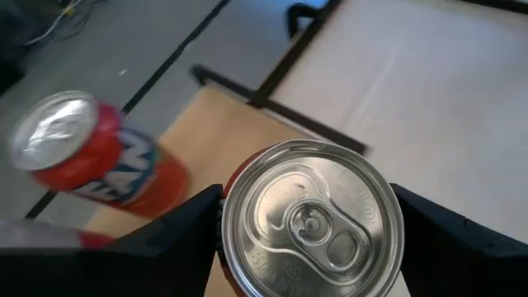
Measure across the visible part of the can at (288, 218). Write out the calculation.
Physical size ≈ 5.8 cm
Endpoints: (222, 218), (402, 218)
Size in the image = 402 − 222 = 180 px
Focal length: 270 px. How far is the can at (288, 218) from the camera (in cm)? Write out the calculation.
Depth = focal length × physical size ÷ size in the image = 270 × 5.8 ÷ 180 = 8.7 cm
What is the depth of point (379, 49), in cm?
48.0
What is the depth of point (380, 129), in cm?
41.5
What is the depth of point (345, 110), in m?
0.443
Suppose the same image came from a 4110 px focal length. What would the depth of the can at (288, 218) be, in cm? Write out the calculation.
Depth = focal length × physical size ÷ size in the image = 4110 × 5.8 ÷ 180 = 132.4 cm
